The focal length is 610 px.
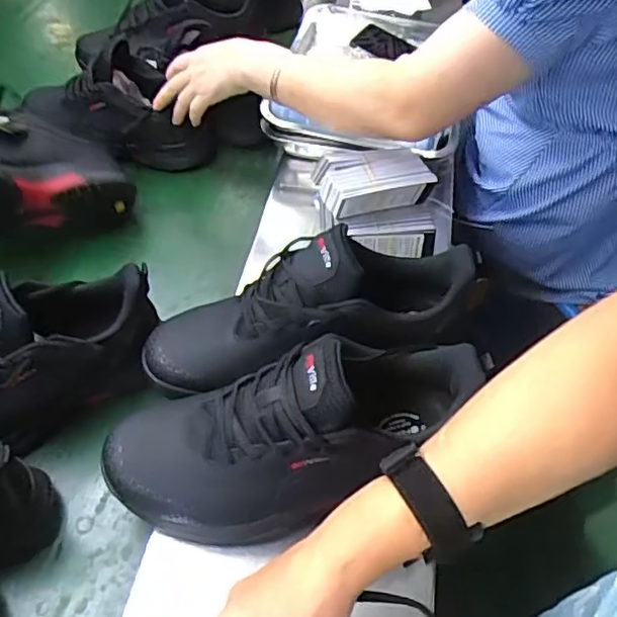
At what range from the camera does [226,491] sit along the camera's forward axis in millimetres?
475

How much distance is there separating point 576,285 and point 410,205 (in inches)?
13.02

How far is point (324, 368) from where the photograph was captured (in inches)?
16.88

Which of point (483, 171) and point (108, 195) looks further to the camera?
point (483, 171)

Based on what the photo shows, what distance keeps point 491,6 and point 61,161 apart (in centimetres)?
49.4

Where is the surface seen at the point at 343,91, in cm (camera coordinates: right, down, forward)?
(3.6, -22.4, 62.9)

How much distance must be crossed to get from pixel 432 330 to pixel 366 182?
0.198 m

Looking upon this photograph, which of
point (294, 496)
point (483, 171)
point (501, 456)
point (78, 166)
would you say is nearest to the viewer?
point (501, 456)

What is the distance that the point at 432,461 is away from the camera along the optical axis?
319 mm

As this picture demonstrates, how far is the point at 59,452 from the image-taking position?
613mm

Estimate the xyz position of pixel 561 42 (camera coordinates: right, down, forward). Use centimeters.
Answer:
(23.3, -24.4, 56.0)

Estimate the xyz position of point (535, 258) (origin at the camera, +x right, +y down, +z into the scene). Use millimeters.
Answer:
(315, -69, 844)

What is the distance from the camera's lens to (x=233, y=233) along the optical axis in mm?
777

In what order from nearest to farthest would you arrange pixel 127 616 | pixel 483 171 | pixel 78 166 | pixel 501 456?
pixel 501 456, pixel 127 616, pixel 78 166, pixel 483 171

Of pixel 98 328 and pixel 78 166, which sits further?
pixel 78 166

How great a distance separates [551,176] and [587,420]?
515 millimetres

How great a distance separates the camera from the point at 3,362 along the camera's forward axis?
52.1 centimetres

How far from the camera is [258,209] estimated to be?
0.802 metres

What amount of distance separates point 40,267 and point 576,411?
27.15 inches

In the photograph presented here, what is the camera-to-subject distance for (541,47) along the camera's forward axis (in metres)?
0.563

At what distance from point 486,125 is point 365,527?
632 millimetres

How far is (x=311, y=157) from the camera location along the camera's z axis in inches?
32.72

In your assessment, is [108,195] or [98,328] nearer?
[98,328]
